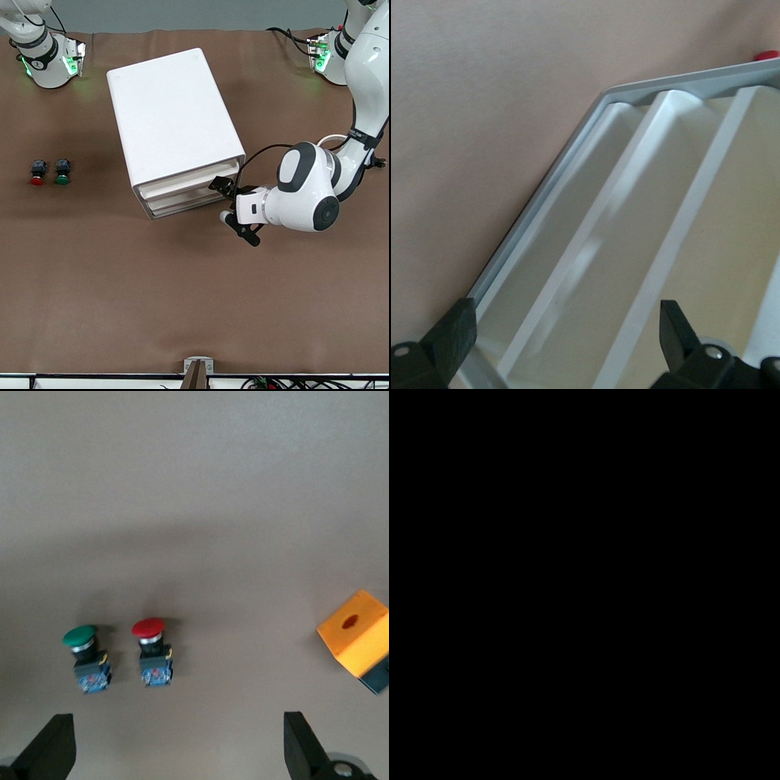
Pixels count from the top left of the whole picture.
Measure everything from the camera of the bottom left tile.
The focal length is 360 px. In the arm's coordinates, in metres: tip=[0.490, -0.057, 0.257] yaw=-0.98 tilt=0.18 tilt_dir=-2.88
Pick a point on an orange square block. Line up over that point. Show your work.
Orange square block: at (371, 638)
Spot straight below the gripper: (204, 575)
Error right in the picture ≈ 0.170 m
Error up in the picture ≈ -0.046 m
Picture right, in the arm's axes = (cos(yaw), sin(yaw)) = (cos(-0.98), sin(-0.98)) = (0.557, -0.830)
Picture up, in the arm's axes = (-sin(yaw), cos(yaw)) = (0.830, 0.557)
Move = error right × picture right + error up × picture up = 0.170 × (0.557, -0.830) + (-0.046) × (0.830, 0.557) = (0.057, -0.167) m
Goal = tip + move = (0.490, -0.057) + (0.057, -0.167) = (0.547, -0.224) m
Length of the move = √(0.057² + (-0.167)²) = 0.176 m
Lined up to begin with (within 0.02 m)? 0.176 ≥ 0.02, so no
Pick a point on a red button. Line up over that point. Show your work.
Red button: at (151, 643)
Spot straight below the gripper: (204, 575)
Error right in the picture ≈ -0.060 m
Error up in the picture ≈ -0.073 m
Picture right, in the arm's axes = (cos(yaw), sin(yaw)) = (cos(-0.98), sin(-0.98)) = (0.557, -0.830)
Picture up, in the arm's axes = (-sin(yaw), cos(yaw)) = (0.830, 0.557)
Move = error right × picture right + error up × picture up = -0.060 × (0.557, -0.830) + (-0.073) × (0.830, 0.557) = (-0.094, 0.009) m
Goal = tip + move = (0.490, -0.057) + (-0.094, 0.009) = (0.396, -0.048) m
Length of the move = √((-0.094)² + 0.009²) = 0.094 m
Lined up to begin with (within 0.02 m)? 0.094 ≥ 0.02, so no
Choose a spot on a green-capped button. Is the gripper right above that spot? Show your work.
Green-capped button: at (83, 653)
Spot straight below the gripper: (204, 575)
Error right in the picture ≈ -0.142 m
Error up in the picture ≈ -0.089 m
Picture right, in the arm's axes = (cos(yaw), sin(yaw)) = (cos(-0.98), sin(-0.98)) = (0.557, -0.830)
Picture up, in the arm's axes = (-sin(yaw), cos(yaw)) = (0.830, 0.557)
Move = error right × picture right + error up × picture up = -0.142 × (0.557, -0.830) + (-0.089) × (0.830, 0.557) = (-0.153, 0.068) m
Goal = tip + move = (0.490, -0.057) + (-0.153, 0.068) = (0.337, 0.011) m
Length of the move = √((-0.153)² + 0.068²) = 0.167 m
Lined up (within 0.02 m)? 0.167 ≥ 0.02, so no
